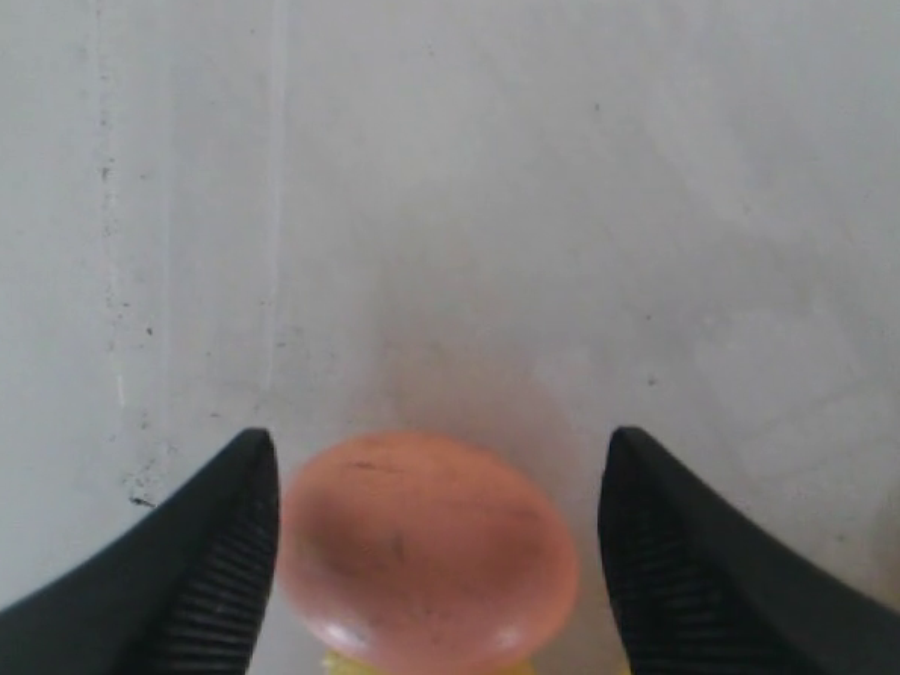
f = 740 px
left/right distance from the fingertips to the egg at (424, 550)
[inches] Left by 0.1 in
What vertical jog, in the gripper's frame, puts the fingertips in line with the egg at (424, 550) in inches? Down by 0.5 in
